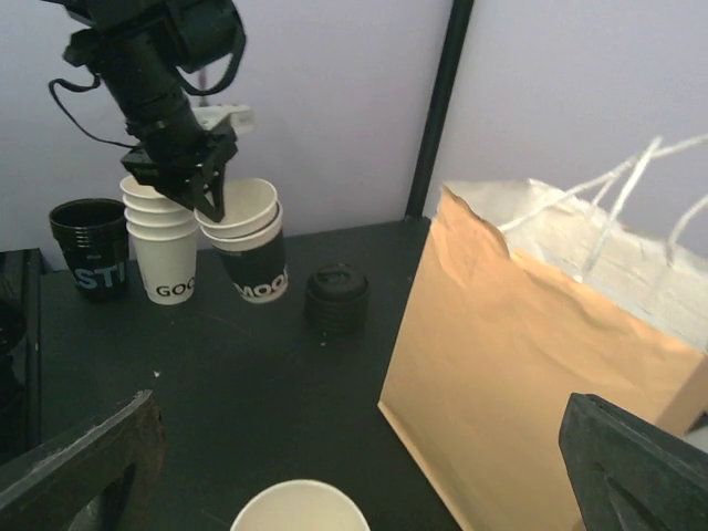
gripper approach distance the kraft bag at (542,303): 160 millimetres
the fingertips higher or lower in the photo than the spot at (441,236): lower
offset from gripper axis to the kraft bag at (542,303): right: 114 millimetres, down: 65 millimetres
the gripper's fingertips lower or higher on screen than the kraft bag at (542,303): lower
